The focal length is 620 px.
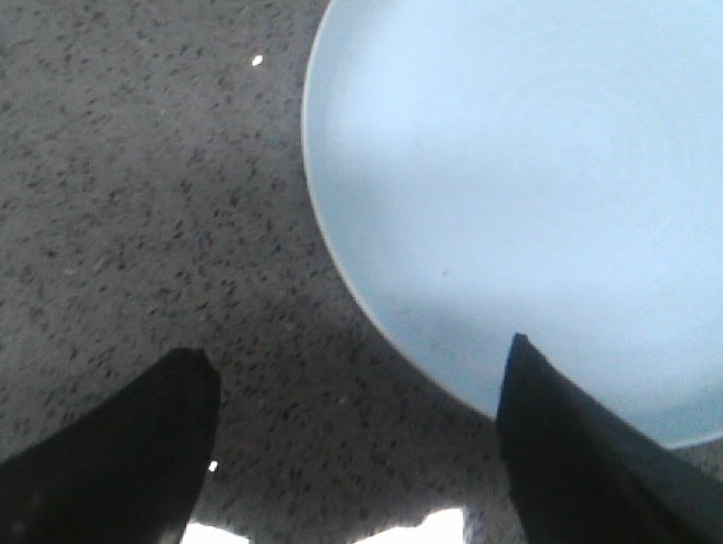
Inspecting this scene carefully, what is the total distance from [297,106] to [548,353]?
11.3 centimetres

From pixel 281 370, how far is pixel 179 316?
1.37 inches

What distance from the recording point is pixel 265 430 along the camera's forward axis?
0.185m

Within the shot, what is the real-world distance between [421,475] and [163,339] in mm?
86

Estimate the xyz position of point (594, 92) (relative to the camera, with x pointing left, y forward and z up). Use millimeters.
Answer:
(-80, 215, 62)

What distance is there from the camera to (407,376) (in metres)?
0.192

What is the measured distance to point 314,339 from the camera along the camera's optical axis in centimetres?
19.1

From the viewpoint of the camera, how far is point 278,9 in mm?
212

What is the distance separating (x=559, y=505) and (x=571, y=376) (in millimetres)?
109

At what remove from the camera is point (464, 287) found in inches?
7.81

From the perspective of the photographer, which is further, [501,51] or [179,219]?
[501,51]

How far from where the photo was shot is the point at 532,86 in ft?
0.701

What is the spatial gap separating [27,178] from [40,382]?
0.204ft

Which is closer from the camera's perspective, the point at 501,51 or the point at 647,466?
the point at 647,466

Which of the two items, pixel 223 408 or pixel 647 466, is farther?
pixel 223 408

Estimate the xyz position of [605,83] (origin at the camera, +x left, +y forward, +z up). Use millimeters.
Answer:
(-84, 216, 65)

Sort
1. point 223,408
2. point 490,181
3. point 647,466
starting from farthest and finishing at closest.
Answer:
point 490,181 > point 223,408 > point 647,466

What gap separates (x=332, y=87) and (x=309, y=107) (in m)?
0.013

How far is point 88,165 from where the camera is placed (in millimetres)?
195

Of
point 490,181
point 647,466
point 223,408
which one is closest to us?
point 647,466

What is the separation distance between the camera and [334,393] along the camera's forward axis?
0.189m

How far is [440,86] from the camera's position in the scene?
8.28 inches

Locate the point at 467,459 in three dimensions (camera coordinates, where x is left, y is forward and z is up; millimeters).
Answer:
(-32, 189, -56)
